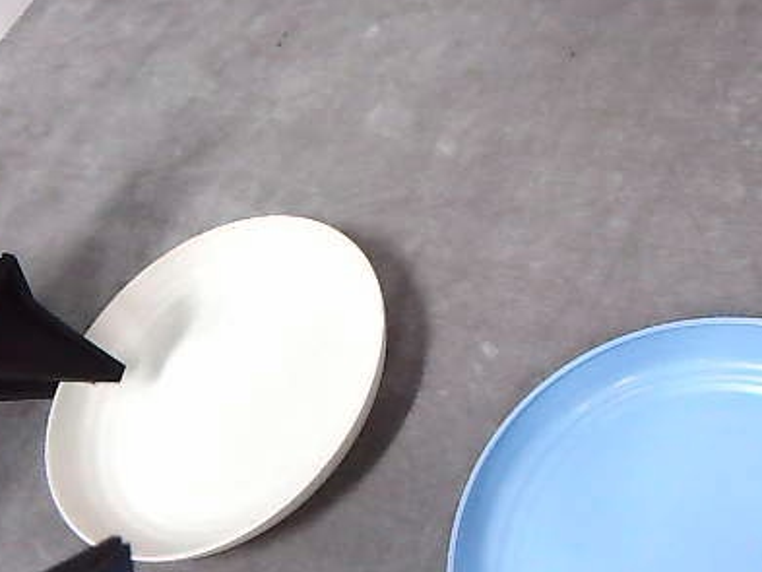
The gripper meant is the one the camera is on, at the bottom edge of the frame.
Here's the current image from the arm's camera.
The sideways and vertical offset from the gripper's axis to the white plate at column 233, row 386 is 11.5 cm to the left and 11.1 cm down.
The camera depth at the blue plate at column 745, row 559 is 32.9 cm.
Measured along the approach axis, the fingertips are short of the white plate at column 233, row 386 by 32.0 cm.
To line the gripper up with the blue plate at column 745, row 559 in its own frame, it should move 11.0 cm to the right and 11.9 cm down.
